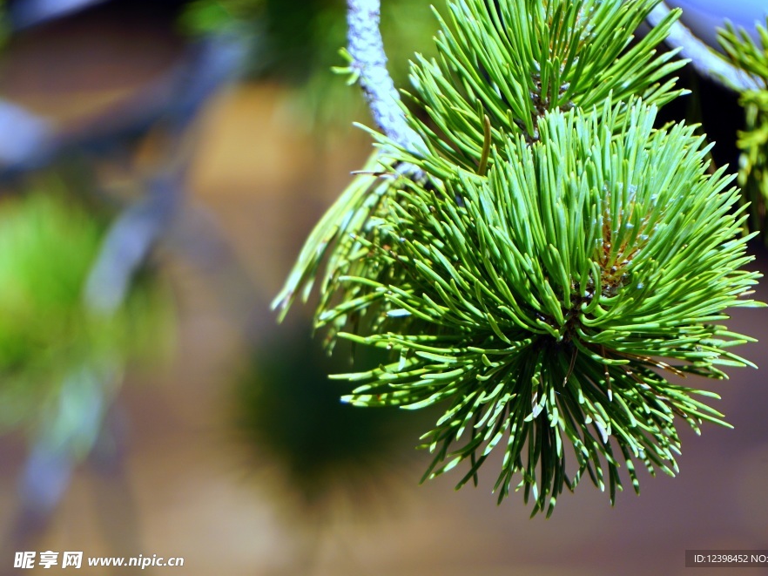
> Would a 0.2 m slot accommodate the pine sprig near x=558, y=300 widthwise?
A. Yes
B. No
A.
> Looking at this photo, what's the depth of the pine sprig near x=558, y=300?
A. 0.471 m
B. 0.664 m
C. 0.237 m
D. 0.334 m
C.
